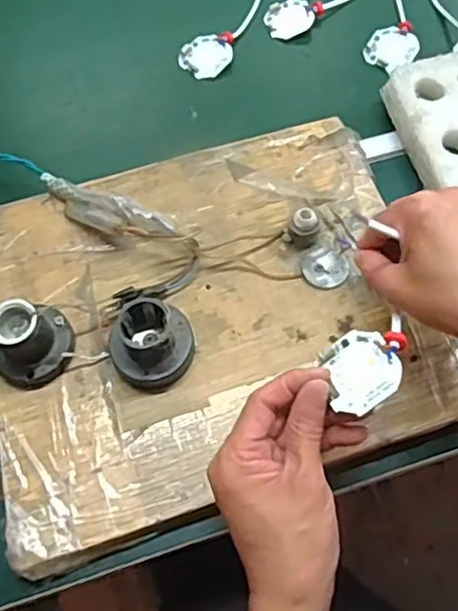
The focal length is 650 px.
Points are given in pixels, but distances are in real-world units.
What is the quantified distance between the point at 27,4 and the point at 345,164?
44.1cm

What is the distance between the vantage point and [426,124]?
539 millimetres

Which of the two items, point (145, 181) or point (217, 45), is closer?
point (145, 181)

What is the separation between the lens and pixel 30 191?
1.893ft

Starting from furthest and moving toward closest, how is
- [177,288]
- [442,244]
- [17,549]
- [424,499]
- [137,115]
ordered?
[424,499] → [137,115] → [177,288] → [17,549] → [442,244]

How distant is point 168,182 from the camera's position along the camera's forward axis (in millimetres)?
543

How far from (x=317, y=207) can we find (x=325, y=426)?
0.196 metres

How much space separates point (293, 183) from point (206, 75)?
167mm

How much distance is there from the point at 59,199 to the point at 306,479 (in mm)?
302

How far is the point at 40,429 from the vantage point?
1.532ft

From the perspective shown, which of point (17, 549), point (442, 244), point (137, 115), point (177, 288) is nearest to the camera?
point (442, 244)

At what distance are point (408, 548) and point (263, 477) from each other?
86.3 centimetres

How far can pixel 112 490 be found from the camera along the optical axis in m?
0.448

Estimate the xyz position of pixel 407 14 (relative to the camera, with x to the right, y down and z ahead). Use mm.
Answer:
(188, -306, 654)

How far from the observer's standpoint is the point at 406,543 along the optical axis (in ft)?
3.740

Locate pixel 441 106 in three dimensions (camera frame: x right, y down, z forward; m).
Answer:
(0.185, -0.174, 0.548)

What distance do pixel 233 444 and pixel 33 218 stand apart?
10.40 inches

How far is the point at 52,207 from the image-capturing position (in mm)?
533

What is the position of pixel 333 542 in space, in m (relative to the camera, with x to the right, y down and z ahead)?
(0.059, 0.130, 0.378)

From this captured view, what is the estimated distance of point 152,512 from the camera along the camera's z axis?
1.451 ft

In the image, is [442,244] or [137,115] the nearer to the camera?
[442,244]

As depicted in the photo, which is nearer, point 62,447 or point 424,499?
point 62,447

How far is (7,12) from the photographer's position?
713mm
